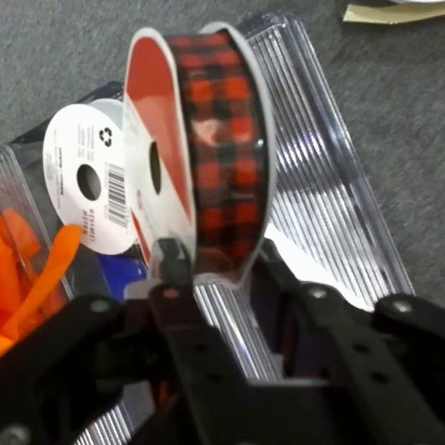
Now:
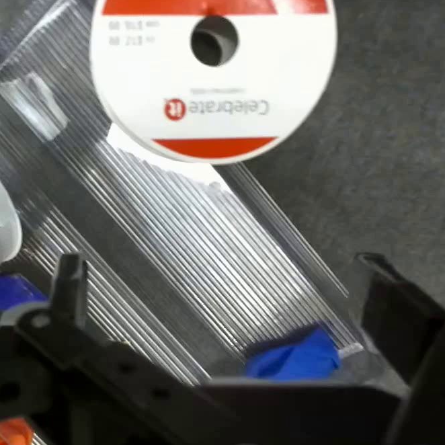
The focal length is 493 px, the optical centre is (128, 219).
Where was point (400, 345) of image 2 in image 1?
on the gripper
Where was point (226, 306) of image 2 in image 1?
hidden
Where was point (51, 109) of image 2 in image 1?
hidden
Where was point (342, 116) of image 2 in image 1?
out of view
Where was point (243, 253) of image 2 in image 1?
hidden
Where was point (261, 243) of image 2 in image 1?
hidden
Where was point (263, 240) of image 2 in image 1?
hidden
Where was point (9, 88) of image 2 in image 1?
hidden
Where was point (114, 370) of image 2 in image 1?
on the gripper
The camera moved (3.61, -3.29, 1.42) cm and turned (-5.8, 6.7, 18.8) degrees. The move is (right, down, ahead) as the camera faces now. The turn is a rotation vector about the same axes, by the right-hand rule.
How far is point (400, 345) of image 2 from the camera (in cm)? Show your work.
In image 1: it moves with the camera, so can't triangulate
Estimated depth ≈ 13.2 cm
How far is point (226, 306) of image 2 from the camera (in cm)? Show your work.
In image 1: hidden, so can't triangulate
Estimated depth ≈ 29.1 cm
